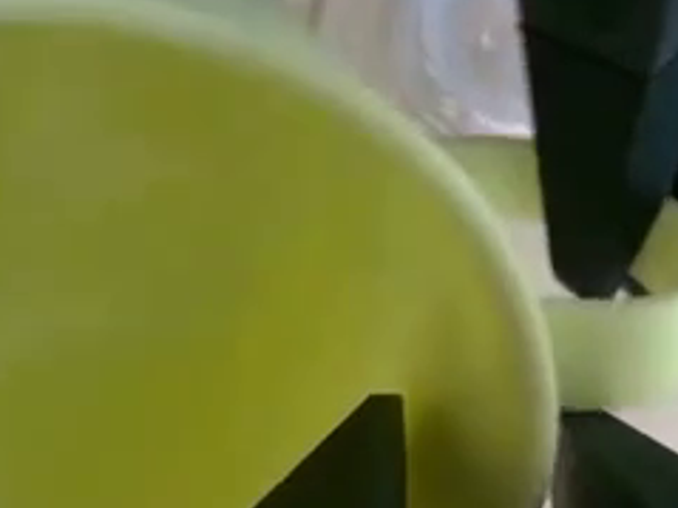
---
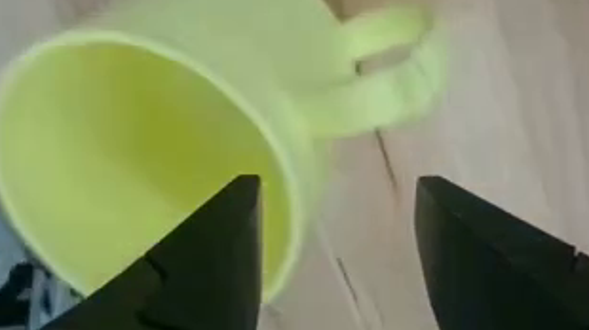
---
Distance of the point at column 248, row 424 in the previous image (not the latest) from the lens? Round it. Looks like 13 cm.
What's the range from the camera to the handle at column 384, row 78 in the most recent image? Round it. Close to 13 cm.
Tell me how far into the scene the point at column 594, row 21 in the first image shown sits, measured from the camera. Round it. 10 cm from the camera.
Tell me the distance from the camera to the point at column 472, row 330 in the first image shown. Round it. The depth is 10 cm.
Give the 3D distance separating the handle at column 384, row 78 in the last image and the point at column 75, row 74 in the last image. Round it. 8 cm
